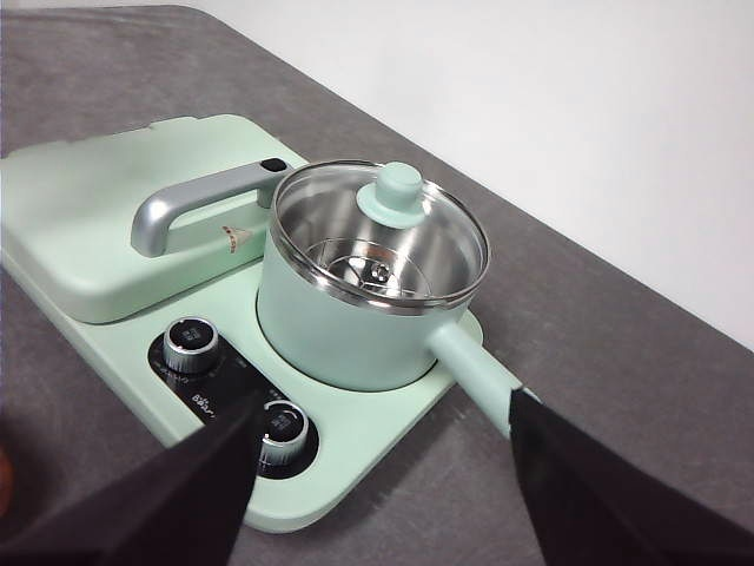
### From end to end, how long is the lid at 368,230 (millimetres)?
Approx. 158 millimetres.

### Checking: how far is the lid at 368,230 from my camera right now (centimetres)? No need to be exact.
Approx. 37 centimetres.

